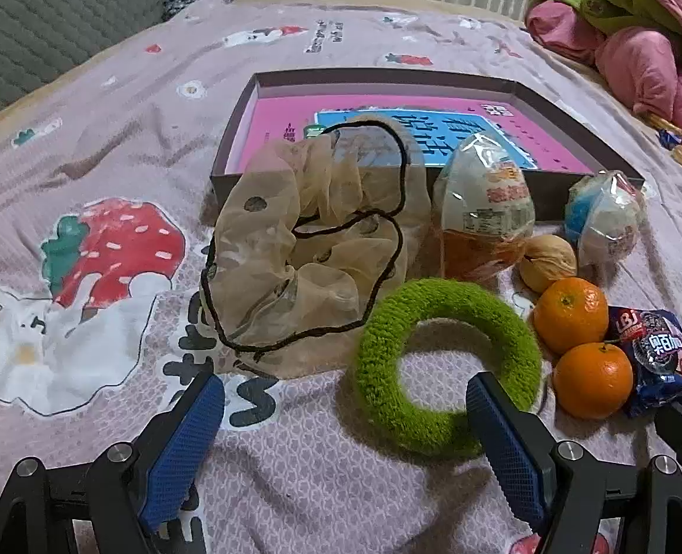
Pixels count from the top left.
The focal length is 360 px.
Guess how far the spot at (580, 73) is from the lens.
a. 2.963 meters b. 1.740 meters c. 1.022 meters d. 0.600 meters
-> d
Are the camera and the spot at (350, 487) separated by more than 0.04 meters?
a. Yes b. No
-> a
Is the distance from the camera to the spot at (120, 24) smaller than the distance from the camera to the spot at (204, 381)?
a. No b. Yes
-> a
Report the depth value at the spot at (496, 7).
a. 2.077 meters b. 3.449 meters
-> a
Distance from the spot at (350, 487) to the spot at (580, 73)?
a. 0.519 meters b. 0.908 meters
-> b
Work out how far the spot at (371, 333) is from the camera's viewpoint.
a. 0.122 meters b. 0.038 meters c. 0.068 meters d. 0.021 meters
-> a
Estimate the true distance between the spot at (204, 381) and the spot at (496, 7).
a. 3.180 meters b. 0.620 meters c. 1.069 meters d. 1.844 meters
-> a
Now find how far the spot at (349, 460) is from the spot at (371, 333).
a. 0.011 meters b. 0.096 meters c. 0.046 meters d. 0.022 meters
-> c
